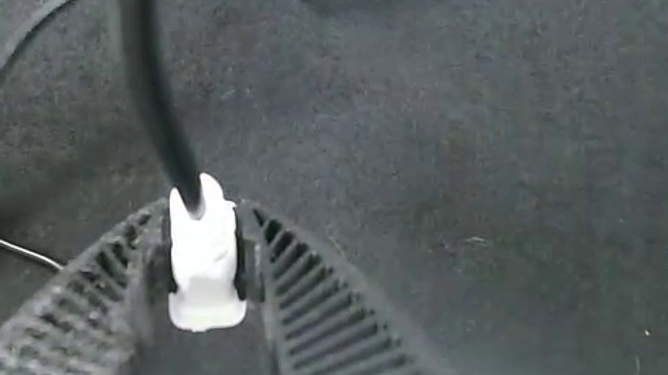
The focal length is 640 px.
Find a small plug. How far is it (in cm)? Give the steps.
Position in the image: (204, 279)
Edges: (171, 252), (237, 252)
Size in pixels = 237 - 171 = 66 px
Actual size ≈ 1.2 cm
Depth = focal length * actual size / size in pixels = 640 * 1.2 / 66 = 11.6 cm
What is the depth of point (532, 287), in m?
0.203
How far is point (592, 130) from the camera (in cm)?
21.5
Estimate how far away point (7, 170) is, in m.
0.228
